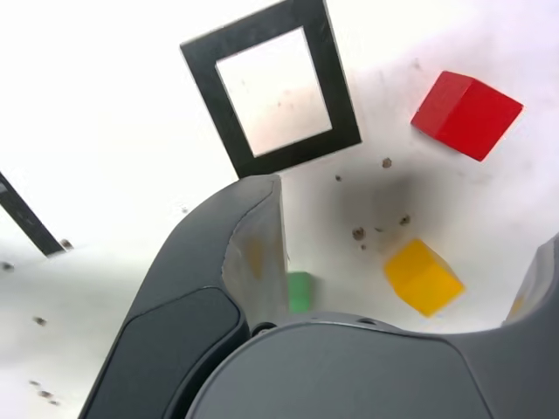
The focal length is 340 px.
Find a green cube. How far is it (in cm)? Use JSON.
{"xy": [300, 291], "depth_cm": 29.4}
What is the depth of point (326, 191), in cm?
27.3
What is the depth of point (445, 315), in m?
0.34
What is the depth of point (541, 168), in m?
0.27
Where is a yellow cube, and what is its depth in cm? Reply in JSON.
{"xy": [424, 276], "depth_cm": 26.8}
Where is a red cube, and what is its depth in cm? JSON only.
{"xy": [466, 113], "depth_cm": 20.5}
